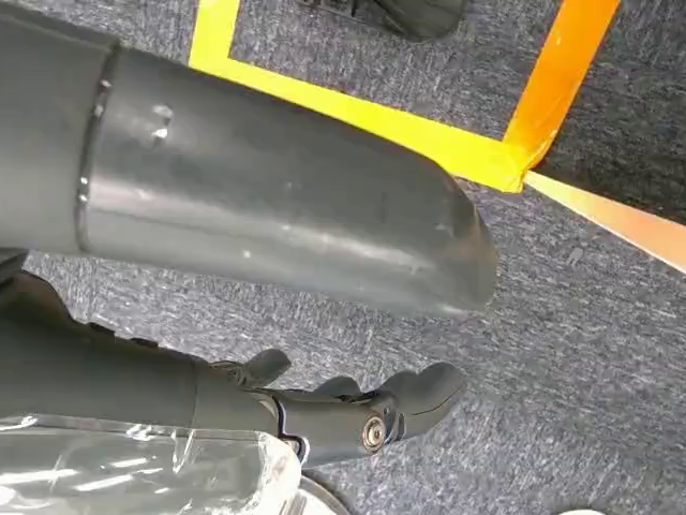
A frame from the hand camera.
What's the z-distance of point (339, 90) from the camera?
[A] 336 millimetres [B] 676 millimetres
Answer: [B]
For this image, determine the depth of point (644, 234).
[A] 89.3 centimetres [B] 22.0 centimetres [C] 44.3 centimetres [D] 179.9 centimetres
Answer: [B]
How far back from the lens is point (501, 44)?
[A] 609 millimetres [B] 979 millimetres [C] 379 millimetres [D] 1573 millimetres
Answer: [A]
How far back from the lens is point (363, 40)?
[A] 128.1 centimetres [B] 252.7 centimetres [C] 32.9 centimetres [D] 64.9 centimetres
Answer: [D]
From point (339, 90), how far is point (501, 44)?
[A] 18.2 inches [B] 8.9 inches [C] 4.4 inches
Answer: [B]
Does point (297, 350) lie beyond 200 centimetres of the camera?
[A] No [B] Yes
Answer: [A]
